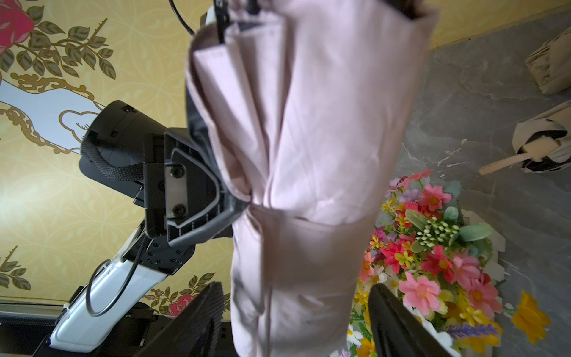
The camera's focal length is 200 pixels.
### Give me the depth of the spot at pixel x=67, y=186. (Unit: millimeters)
Roughly 547mm.

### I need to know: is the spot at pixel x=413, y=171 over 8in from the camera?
yes

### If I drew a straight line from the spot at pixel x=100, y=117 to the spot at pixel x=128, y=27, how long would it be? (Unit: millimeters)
Somewhere around 531mm.

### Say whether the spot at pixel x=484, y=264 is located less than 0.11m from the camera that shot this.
no

